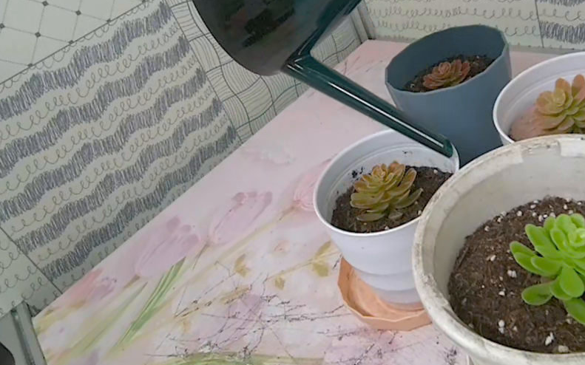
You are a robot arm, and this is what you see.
Prompt: what is the distance from camera to point column 1, row 137 minus the distance to point column 486, row 91
In millimeters, please. Roughly is fine.
Response: 257 mm.

Prompt: Judging by depth only, is point column 274, row 46 nearer to the viewer than point column 277, row 271?
Response: Yes.

Prompt: Estimate the camera's range to point column 13, row 198. In millimeters, please. Roughly is fine.
Response: 751 mm.

Prompt: is point column 282, row 281 more distant from the lens than point column 103, row 67
Response: No.

Prompt: how far is it point column 1, row 137 to point column 274, row 46
In millimeters, please. Roughly is fine.
Response: 482 mm.

